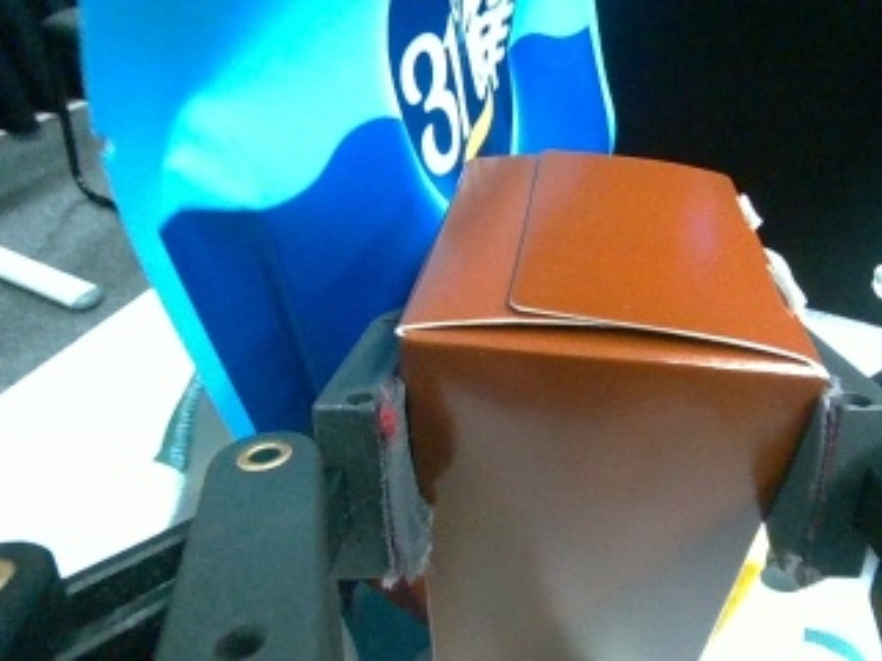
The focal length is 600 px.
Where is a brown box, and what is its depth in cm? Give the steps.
Pixel: (616, 375)
Opposite edges: (410, 407), (815, 402)
Size in pixels = sqrt((815 - 410)^2 + (407 - 402)^2) = 405 px
Real size ≈ 5.3 cm
Depth = focal length * real size / size in pixels = 600 * 5.3 / 405 = 7.9 cm
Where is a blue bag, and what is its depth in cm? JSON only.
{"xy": [299, 117], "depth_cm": 9.2}
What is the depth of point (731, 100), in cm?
92.3
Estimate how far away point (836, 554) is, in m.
0.08
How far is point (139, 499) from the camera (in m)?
0.27
